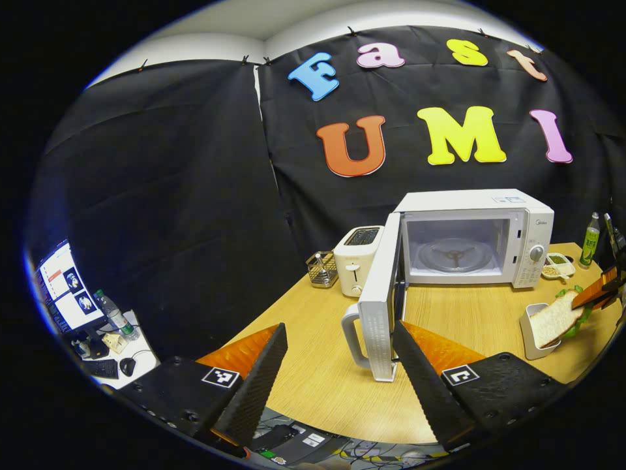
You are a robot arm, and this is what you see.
> please estimate depth for pixel (258,258)
Maybe 38.1 inches.
> Please give distance of pixel (249,375) from pixel (323,386).
About 13.3 inches apart.
> Could you check which is nearer to the camera, pixel (169,185) or pixel (367,274)?
Should be pixel (367,274).
> checking depth order, pixel (207,188) or pixel (323,386) nearer the camera?
Pixel (323,386) is the nearer one.
